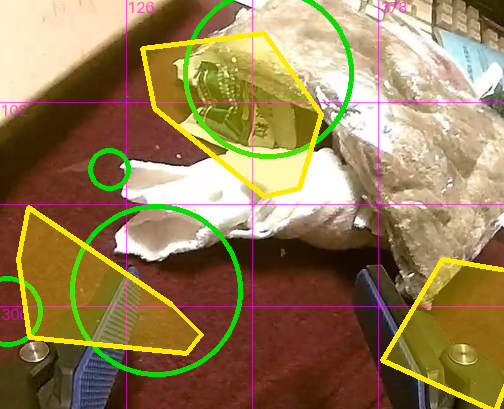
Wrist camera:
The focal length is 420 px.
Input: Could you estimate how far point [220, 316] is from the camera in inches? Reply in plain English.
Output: 6.5 in from the camera.
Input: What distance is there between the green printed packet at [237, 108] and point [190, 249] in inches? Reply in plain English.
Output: Around 3.3 in, point to point.
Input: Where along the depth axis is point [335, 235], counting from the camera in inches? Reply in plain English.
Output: Depth: 7.0 in.
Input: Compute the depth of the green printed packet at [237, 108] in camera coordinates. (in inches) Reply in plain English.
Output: That's 8.3 in.
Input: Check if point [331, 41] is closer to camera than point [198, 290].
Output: no
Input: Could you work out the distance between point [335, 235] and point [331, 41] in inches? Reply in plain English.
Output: It comes to 3.9 in.
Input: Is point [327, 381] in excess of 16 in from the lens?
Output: no
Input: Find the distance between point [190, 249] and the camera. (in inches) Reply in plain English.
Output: Close to 6.5 in.
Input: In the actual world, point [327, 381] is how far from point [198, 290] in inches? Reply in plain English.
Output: It's about 2.6 in.
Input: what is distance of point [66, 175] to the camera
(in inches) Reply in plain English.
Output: 7.2 in from the camera.
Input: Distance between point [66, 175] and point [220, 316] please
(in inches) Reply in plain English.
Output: About 3.8 in, straight-line.
